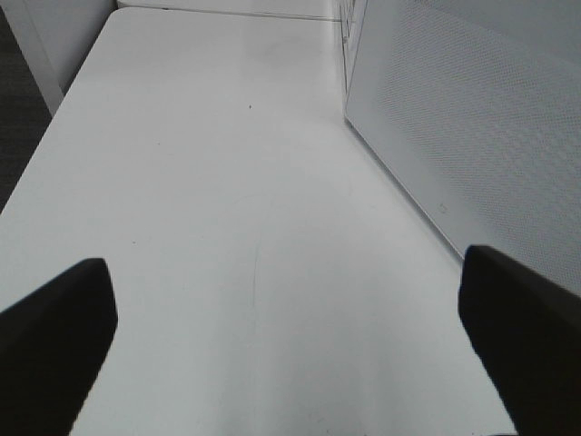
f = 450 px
Is the spot at column 270, row 358 farther from the camera than the spot at column 351, row 130, or is it the other way around?

The spot at column 351, row 130.

Compare the depth of the spot at column 305, row 83 and the spot at column 503, row 151; which is closer to the camera?

The spot at column 503, row 151.

Estimate depth: the spot at column 71, row 258.

Around 15.8 inches.

What's the camera depth reading for the spot at column 337, row 372?

Around 13.8 inches.

Compute the depth of the spot at column 523, row 110 in camera coordinates.

Around 12.3 inches.

